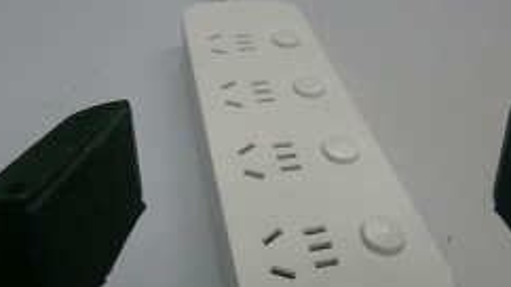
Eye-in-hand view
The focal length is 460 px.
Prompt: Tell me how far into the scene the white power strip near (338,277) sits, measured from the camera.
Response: That's 14 cm.

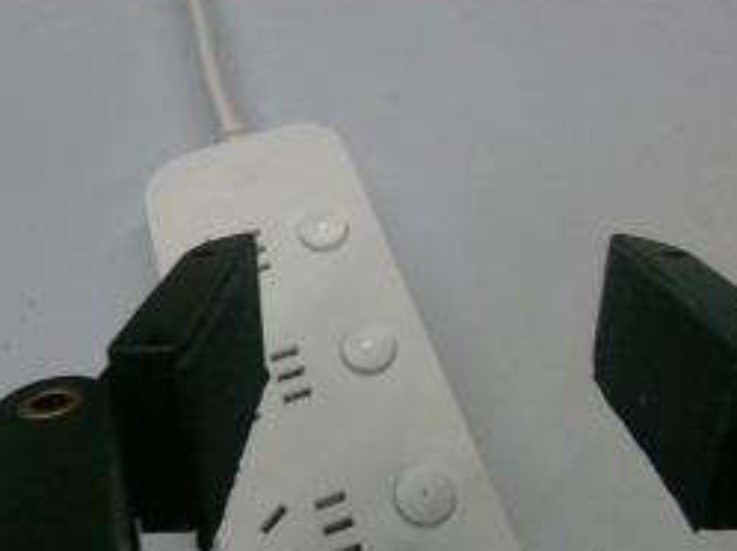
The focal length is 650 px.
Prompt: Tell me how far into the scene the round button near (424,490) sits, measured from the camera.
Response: That's 16 cm.

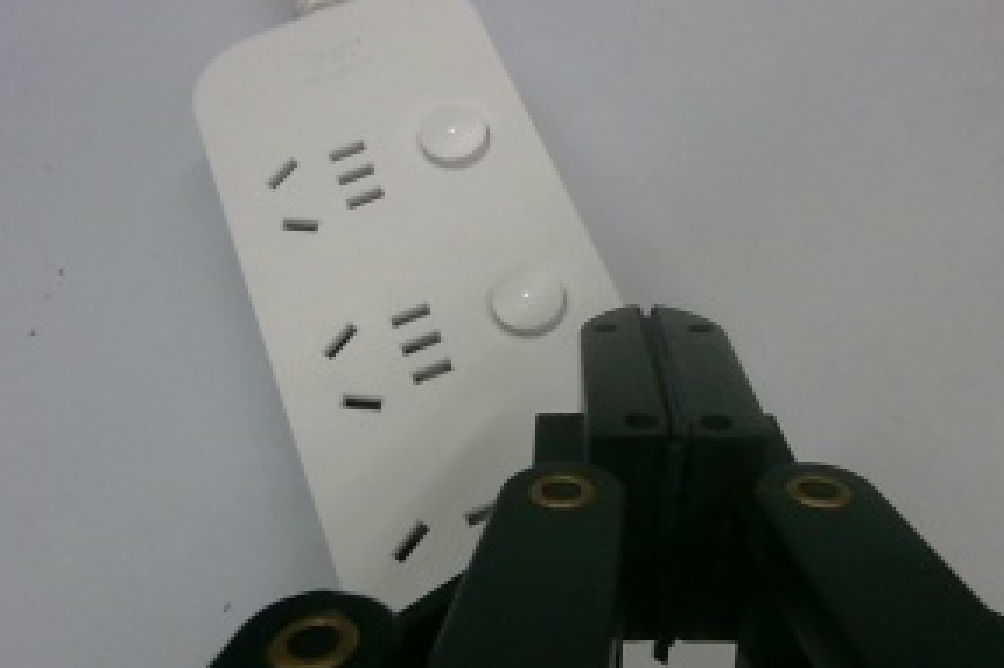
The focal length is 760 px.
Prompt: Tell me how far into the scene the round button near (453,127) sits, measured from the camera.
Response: That's 16 cm.

